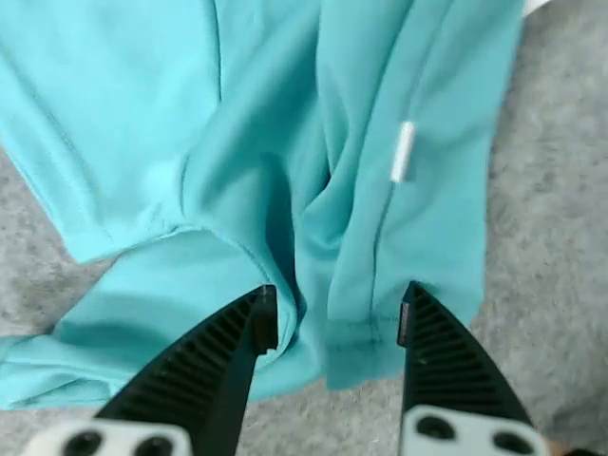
nearest to cam (the surface at <499, 206>|the surface at <427, 370>) ... The surface at <427, 370>
the surface at <564, 113> z-depth ... 16.1 centimetres
distance the surface at <153, 334> to the surface at <427, 370> ... 10.7 centimetres
distance camera to the surface at <149, 256> ... 15.9 centimetres
lens-to-surface at <427, 382> distance ... 8.7 centimetres
